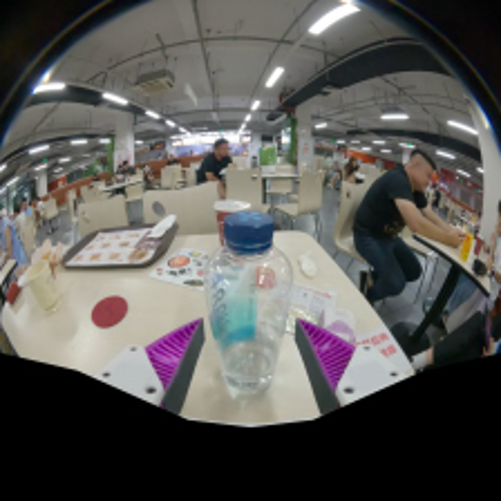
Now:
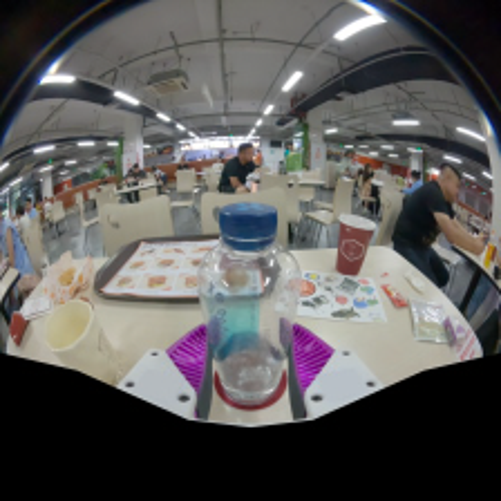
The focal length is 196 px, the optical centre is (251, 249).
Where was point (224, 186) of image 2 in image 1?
[201, 181]
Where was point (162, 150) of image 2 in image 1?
[154, 146]
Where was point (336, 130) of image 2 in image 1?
[326, 125]
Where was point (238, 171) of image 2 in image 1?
[214, 166]
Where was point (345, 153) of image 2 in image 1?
[337, 148]
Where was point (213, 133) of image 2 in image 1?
[204, 128]
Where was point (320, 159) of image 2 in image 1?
[308, 154]
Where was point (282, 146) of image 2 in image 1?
[273, 141]
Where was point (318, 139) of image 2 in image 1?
[307, 134]
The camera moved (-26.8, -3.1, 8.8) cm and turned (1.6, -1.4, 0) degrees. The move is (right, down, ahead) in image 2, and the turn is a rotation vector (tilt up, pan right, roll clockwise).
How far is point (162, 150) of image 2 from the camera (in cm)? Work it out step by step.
Match in image 1: (154, 146)
Lens distortion: too large to triangulate
Depth by eye ≈ 656.2 cm
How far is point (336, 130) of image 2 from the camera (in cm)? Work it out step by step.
Match in image 1: (326, 125)
Lens distortion: too large to triangulate
Depth by eye ≈ 626.0 cm
